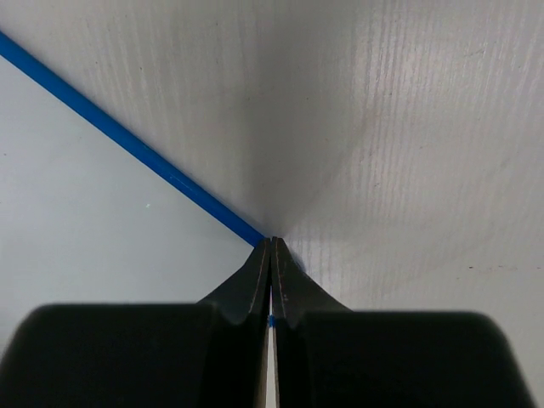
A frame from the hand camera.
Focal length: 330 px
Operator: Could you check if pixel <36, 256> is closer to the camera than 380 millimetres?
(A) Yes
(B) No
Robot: (A)
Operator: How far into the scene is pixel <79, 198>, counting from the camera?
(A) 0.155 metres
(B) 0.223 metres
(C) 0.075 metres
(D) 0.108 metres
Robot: (A)
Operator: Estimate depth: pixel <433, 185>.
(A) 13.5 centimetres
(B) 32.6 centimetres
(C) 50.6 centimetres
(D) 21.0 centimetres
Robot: (A)
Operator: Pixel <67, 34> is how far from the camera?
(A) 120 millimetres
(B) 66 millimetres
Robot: (A)
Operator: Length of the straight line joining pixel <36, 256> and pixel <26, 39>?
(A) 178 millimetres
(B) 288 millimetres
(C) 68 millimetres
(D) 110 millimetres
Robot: (D)
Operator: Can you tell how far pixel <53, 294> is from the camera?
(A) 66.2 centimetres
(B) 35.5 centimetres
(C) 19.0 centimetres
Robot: (C)
